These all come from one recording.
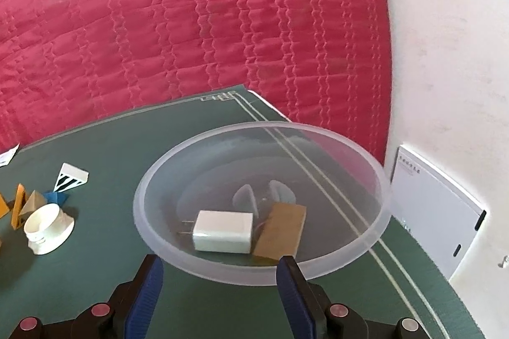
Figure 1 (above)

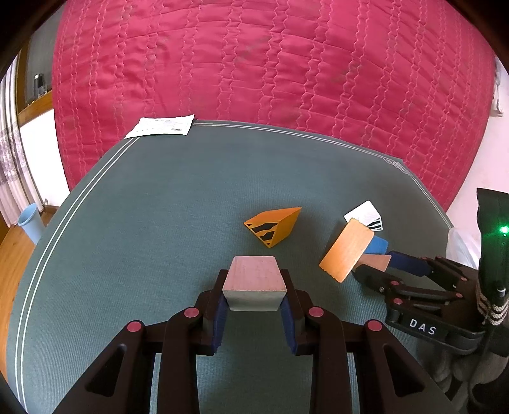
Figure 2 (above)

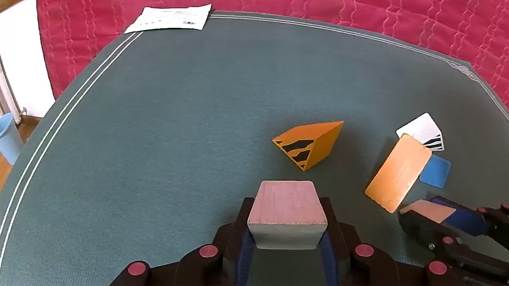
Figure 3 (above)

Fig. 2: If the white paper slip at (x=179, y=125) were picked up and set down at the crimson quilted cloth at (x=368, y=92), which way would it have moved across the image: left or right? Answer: Right
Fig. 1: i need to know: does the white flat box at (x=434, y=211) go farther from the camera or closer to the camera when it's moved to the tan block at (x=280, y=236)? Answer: Closer
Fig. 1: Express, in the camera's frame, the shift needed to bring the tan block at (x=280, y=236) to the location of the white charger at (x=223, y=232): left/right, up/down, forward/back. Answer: 0.041 m to the left, 0.003 m up, 0.005 m forward
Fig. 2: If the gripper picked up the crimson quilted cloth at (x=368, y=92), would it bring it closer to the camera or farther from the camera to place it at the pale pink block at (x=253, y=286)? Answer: Closer
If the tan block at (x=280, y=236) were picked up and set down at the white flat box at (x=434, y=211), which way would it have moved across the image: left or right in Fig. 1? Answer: Right
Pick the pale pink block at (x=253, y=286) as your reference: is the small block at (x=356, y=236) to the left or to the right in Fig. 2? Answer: Right
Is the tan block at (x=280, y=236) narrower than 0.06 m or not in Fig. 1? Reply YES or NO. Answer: YES
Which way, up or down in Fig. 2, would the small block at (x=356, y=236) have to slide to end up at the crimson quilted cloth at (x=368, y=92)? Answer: Up
